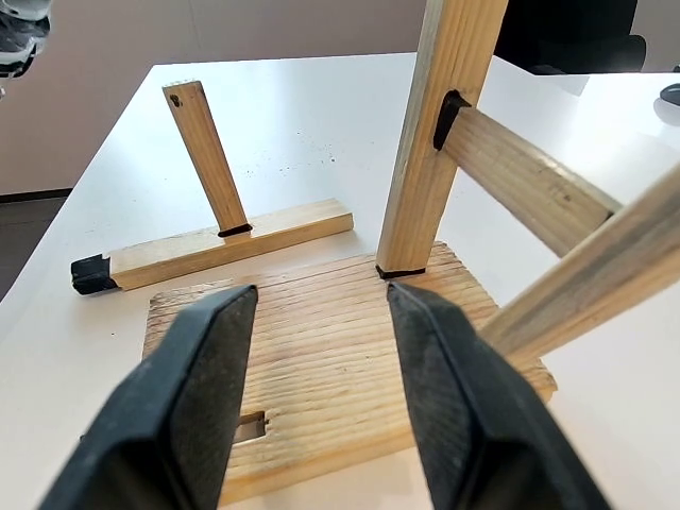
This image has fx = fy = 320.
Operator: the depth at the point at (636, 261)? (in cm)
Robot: ~9.0 centimetres
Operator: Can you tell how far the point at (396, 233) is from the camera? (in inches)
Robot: ~8.5 inches
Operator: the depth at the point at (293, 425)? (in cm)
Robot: ~16.5 centimetres
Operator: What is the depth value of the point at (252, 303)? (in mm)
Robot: ~101 millimetres
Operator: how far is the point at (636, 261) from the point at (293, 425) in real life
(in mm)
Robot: ~153 millimetres
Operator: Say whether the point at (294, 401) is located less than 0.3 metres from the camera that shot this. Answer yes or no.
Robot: yes
